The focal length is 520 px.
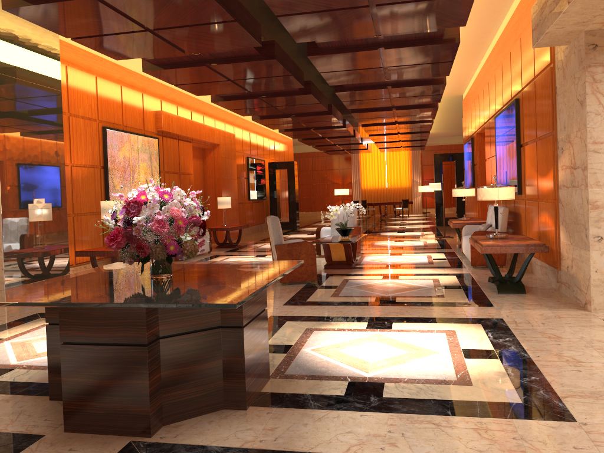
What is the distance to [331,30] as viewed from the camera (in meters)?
6.51

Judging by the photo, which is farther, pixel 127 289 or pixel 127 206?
pixel 127 206

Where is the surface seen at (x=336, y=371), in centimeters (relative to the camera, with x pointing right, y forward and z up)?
(24, 367, -117)

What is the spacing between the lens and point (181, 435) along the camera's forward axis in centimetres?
277

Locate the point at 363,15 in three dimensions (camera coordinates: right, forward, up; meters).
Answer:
(0.70, 5.97, 2.18)

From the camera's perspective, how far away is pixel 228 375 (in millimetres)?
3081

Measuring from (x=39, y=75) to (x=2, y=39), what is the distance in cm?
75

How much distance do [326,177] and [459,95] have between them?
14.6 m

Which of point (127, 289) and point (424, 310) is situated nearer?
point (127, 289)

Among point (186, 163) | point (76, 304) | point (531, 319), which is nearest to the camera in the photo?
point (76, 304)

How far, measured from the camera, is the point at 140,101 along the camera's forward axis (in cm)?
1051

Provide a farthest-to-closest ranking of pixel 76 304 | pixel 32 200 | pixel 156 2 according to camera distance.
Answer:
1. pixel 32 200
2. pixel 156 2
3. pixel 76 304

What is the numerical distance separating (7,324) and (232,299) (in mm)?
4119

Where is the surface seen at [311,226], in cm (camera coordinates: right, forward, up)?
(38, 2039, -83)

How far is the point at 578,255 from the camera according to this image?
5448mm

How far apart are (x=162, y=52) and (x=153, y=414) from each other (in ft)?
18.2

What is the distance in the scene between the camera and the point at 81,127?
8.58 m

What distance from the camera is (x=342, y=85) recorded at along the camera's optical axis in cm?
1048

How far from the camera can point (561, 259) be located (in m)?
6.08

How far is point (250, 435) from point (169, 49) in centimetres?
566

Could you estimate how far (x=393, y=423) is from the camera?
2824 millimetres

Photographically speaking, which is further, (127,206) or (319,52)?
(319,52)

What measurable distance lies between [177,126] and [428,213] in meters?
19.6
